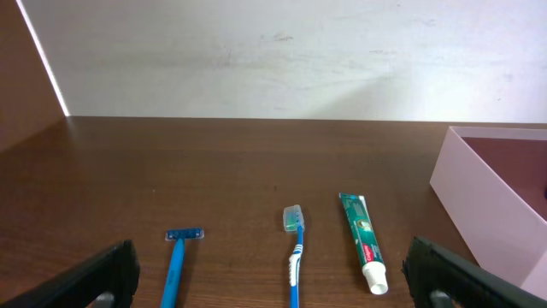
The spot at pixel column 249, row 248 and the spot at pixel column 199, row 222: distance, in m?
Roughly 0.079 metres in a straight line.
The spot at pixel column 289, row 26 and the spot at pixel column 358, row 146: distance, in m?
Roughly 0.265 metres in a straight line.
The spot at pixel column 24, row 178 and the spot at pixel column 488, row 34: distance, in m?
Roughly 0.842 metres in a straight line.
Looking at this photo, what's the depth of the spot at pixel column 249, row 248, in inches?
It's 12.2 inches away.
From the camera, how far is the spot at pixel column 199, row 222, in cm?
It's roughly 34.8 centimetres from the lens.
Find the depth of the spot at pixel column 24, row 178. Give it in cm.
About 43.7 centimetres from the camera.
